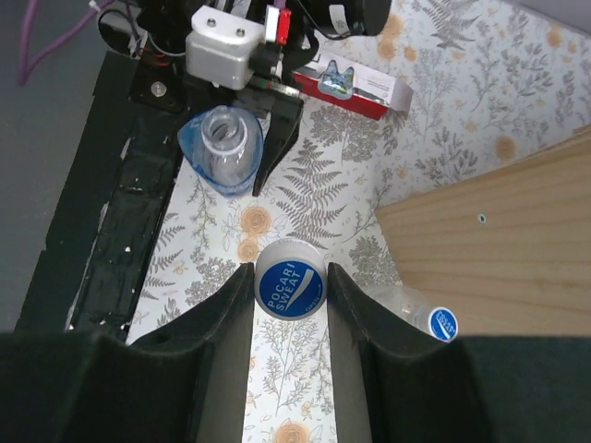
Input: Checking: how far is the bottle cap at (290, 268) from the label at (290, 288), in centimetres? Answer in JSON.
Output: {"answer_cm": 0.8}
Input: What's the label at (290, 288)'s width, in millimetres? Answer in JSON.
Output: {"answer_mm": 24}
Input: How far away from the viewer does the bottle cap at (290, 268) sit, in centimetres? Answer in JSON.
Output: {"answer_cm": 13.5}
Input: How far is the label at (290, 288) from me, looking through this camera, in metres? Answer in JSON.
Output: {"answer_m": 0.137}
